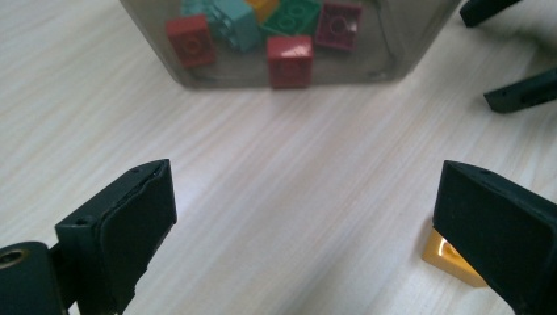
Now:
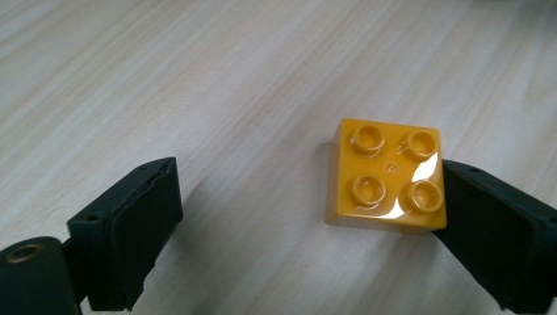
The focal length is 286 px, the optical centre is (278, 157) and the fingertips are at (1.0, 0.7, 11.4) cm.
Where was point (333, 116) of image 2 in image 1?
[405, 195]
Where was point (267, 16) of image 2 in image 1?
[357, 128]
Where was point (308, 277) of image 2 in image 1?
[402, 295]
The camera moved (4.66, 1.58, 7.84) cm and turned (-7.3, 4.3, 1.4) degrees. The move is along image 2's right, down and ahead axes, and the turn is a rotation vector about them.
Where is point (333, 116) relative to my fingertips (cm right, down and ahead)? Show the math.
Same point in image 1: (405, 195)
Lens distortion: small
With the camera's turn undone = (405, 195) rotated by (7.3, -4.3, -1.4) degrees = (380, 155)
Disparity in x = 380 - 333 = 47 px
Pixels from centre = 380 - 278 = 102 px
Depth = (focal length × move right - pixels from centre × move ahead) / disparity = (286 × 4.66 - 102 × 7.84) / 47 = (1332.76 - 799.68) / 47 = 533.08 / 47 = 11.3 cm
Right of the camera = (x - centre x) × depth / focal length = (333 - 278) × 11.3 / 286 = 2.2 cm
Down from the camera = (y - centre y) × depth / focal length = (116 - 157) × 11.3 / 286 = -1.6 cm
Offset = (right, down, depth) - fingertips = (2.2, -1.6, 11.3) - (1.0, 0.7, 11.4) = (1.2, -2.3, -0.1) cm
Between the fingers? no
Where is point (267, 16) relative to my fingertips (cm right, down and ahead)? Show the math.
Same point in image 1: (357, 128)
Lens distortion: small
With the camera's turn undone = (357, 128) rotated by (7.3, -4.3, -1.4) degrees = (335, 90)
Disparity in y = 90 - 16 = 74 px
Pixels from centre = 90 - 157 = -67 px
Depth = (focal length × move down - pixels from centre × move ahead) / disparity = (286 × 1.58 - (-67) × 7.84) / 74 = (451.88 - (-525.28)) / 74 = 977.16 / 74 = 13.2 cm
Right of the camera = (x - centre x) × depth / focal length = (267 - 278) × 13.2 / 286 = -0.5 cm
Down from the camera = (y - centre y) × depth / focal length = (16 - 157) × 13.2 / 286 = -6.5 cm
Offset = (right, down, depth) - fingertips = (-0.5, -6.5, 13.2) - (1.0, 0.7, 11.4) = (-1.5, -7.2, 1.8) cm
Between the fingers? no
